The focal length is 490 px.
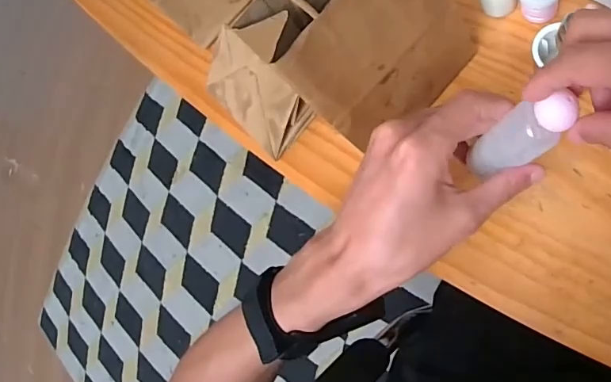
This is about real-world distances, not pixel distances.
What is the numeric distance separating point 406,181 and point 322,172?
0.512 feet

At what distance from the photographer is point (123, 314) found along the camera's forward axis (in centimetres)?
149.9

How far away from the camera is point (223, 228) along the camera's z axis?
1.363 meters

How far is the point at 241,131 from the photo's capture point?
1.470ft

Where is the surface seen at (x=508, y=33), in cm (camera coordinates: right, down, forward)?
(16.5, -13.0, 35.9)

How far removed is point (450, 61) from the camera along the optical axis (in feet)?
1.152

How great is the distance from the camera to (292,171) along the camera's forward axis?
1.351 feet

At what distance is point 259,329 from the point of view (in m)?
0.306

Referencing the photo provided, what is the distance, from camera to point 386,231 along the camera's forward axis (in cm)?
25.9

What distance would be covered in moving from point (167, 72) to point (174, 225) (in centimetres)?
97.8

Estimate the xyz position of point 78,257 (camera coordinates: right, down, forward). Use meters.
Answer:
(-0.848, 0.270, 1.634)

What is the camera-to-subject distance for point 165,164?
4.995 ft

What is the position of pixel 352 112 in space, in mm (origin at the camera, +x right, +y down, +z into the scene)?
(31, -52, 318)

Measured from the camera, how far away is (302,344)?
310 millimetres
